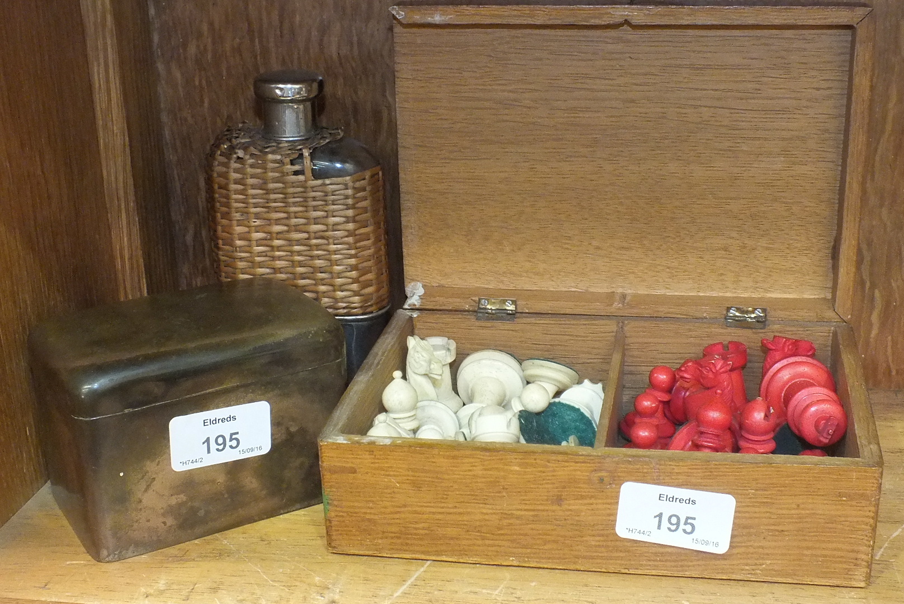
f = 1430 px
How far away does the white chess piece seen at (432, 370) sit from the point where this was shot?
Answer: 53.5 cm
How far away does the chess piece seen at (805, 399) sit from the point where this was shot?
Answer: 50.1 cm
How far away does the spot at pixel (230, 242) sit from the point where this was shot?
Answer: 54.6 cm
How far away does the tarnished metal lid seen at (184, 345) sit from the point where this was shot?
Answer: 47.1 cm
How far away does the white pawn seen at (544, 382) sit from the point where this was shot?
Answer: 54.6 cm
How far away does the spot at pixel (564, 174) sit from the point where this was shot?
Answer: 56.1 cm
